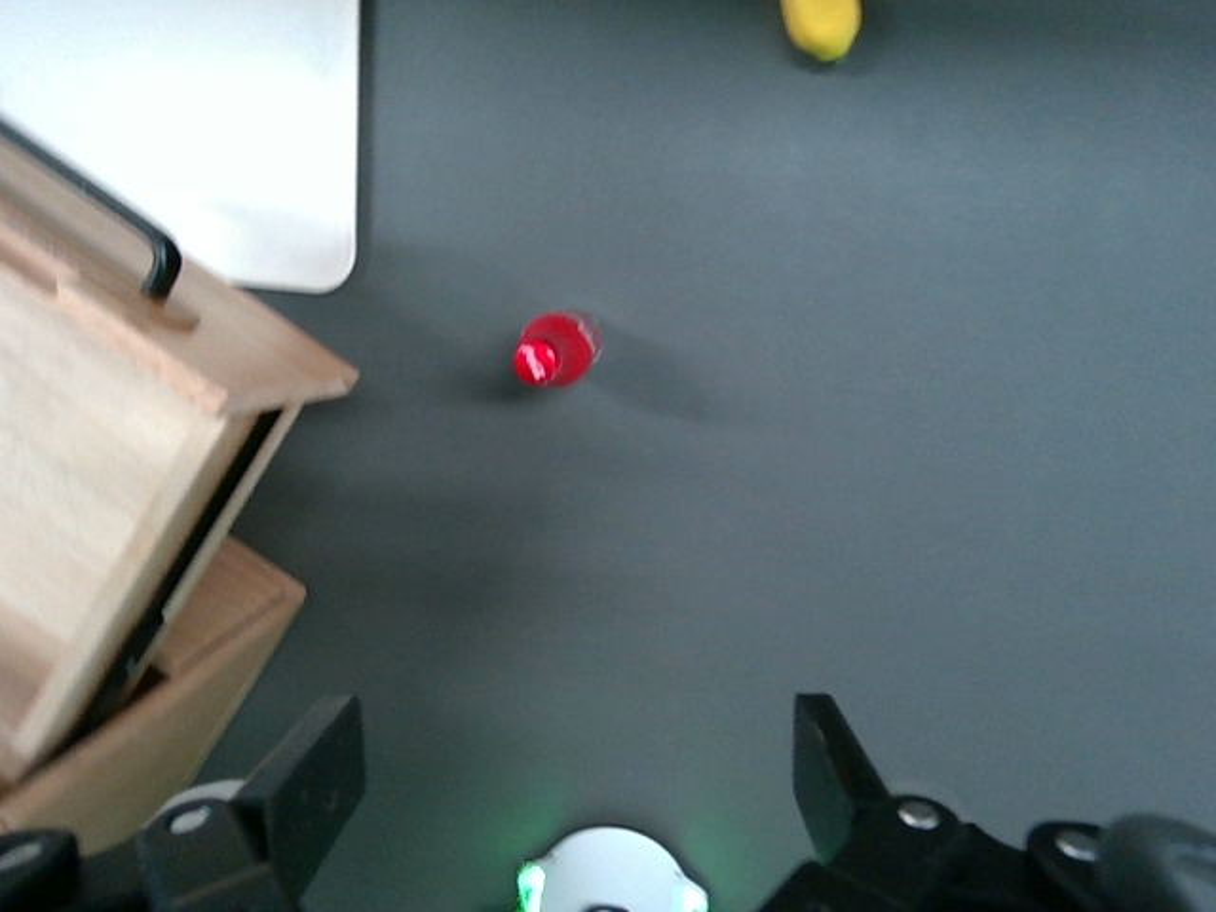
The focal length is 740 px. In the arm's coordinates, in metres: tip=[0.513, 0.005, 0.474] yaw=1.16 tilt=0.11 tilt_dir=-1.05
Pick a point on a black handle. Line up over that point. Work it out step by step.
Black handle: at (166, 257)
Where the gripper would land: (644, 396)
Offset right in the picture ≈ -0.229 m
Offset up in the picture ≈ 0.111 m
Picture right, in the arm's axes = (cos(yaw), sin(yaw)) = (cos(1.16), sin(1.16)) = (0.399, 0.917)
Picture up, in the arm's axes = (-sin(yaw), cos(yaw)) = (-0.917, 0.399)
Move = offset right * picture right + offset up * picture up = -0.229 * (0.399, 0.917) + 0.111 * (-0.917, 0.399) = (-0.193, -0.166) m
Goal = tip + move = (0.513, 0.005) + (-0.193, -0.166) = (0.320, -0.161) m
Length of the move = sqrt((-0.193)^2 + (-0.166)^2) = 0.255 m
Lined up before moving (within 0.02 m)? 0.255 >= 0.02, so no
